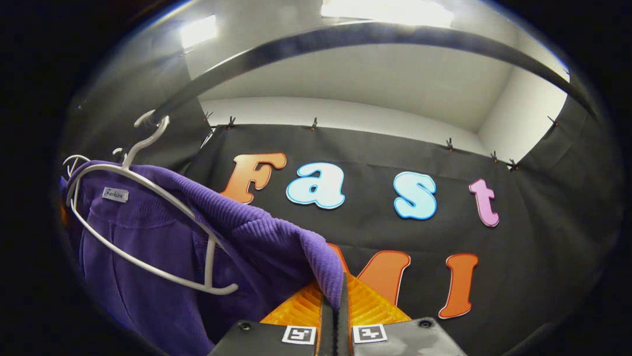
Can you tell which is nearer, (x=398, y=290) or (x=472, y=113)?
(x=398, y=290)

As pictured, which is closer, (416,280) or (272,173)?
(416,280)

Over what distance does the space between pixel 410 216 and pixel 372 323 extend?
0.624m

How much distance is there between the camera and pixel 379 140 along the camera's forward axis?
0.903 meters

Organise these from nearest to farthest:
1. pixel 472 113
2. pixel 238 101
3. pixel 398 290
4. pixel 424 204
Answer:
pixel 398 290, pixel 424 204, pixel 472 113, pixel 238 101

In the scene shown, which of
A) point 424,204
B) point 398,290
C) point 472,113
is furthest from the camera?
point 472,113

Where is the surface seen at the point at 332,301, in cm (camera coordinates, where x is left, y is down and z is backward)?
(-0.8, 8.1, -8.7)

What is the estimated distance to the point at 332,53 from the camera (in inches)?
58.21

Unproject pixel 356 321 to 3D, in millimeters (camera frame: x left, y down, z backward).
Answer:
(-18, 81, -66)

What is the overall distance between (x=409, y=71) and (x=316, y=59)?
0.943m

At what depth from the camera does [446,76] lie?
1297 millimetres

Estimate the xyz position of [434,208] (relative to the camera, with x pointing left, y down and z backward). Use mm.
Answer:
(-449, 124, -604)

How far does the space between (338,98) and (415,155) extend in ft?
4.924

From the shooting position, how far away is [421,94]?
1.624 metres

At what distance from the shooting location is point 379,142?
889 millimetres

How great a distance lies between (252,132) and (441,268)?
1186mm

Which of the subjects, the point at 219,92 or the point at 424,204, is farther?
the point at 219,92

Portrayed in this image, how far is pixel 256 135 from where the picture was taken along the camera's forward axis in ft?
3.390

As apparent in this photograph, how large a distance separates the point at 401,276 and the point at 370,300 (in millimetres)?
515

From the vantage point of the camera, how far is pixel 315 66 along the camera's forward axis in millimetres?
1666

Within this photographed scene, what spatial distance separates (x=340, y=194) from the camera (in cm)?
70.6

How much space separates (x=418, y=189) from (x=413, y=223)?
0.560 ft

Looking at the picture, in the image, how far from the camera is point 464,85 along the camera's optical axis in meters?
1.268
